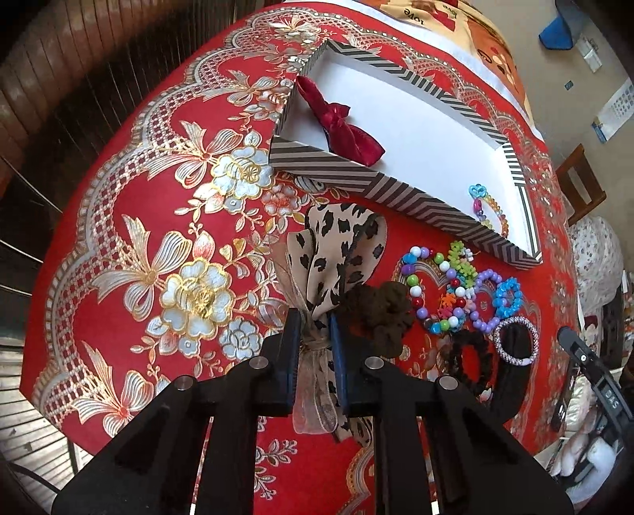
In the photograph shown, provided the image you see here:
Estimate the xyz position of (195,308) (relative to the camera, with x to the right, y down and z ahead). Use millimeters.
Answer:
(-78, 32, 145)

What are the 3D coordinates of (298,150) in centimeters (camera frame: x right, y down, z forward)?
(-1.1, -7.5, 15.6)

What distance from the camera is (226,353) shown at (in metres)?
0.14

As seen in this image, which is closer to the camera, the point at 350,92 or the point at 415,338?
the point at 415,338

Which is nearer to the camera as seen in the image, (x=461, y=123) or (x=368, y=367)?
(x=368, y=367)

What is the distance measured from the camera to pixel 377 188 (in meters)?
0.18

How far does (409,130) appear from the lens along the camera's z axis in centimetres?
24.3

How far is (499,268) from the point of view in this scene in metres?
0.22

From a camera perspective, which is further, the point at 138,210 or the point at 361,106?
the point at 361,106

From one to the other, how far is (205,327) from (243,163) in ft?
0.42

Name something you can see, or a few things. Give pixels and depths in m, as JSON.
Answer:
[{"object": "leopard bow", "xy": [337, 254], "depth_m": 0.109}]

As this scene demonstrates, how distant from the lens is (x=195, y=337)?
13.9 cm

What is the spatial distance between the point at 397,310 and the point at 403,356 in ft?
0.13

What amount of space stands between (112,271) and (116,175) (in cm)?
8.7

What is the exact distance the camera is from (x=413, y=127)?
9.74 inches

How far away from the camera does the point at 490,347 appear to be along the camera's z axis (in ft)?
0.63

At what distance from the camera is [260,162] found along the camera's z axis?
18.5cm

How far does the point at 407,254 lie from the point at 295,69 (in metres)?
0.26
